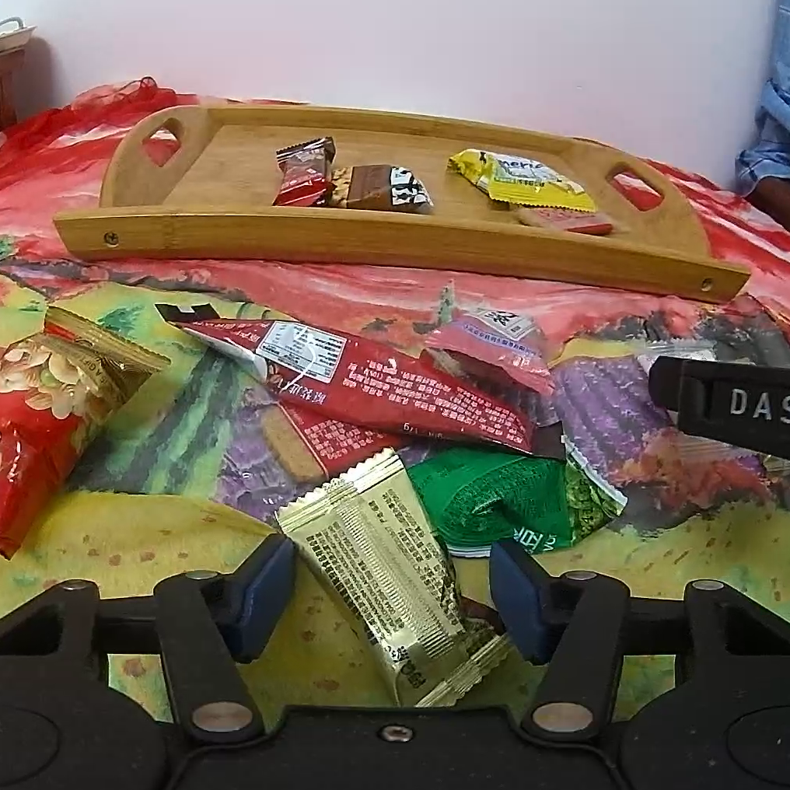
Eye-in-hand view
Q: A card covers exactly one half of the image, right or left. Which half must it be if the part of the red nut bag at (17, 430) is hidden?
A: left
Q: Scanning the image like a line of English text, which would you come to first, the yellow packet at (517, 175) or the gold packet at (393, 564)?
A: the gold packet
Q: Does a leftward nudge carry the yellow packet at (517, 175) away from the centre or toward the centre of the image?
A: toward the centre
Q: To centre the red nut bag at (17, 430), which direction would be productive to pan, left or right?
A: left
